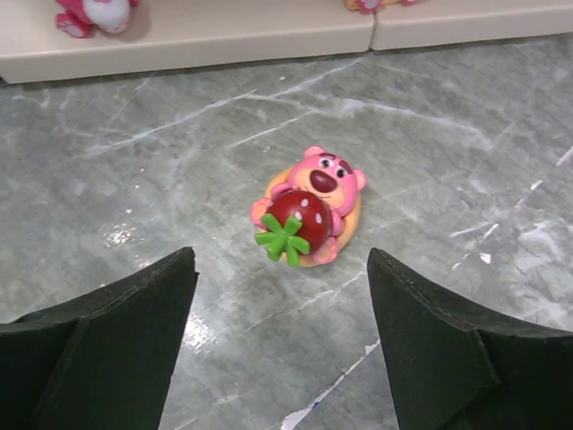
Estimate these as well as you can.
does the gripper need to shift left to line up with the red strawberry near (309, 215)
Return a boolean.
False
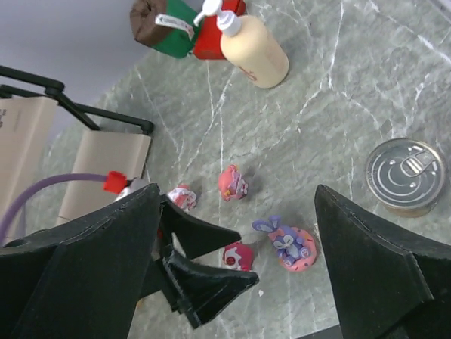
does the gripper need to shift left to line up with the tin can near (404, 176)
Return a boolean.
False
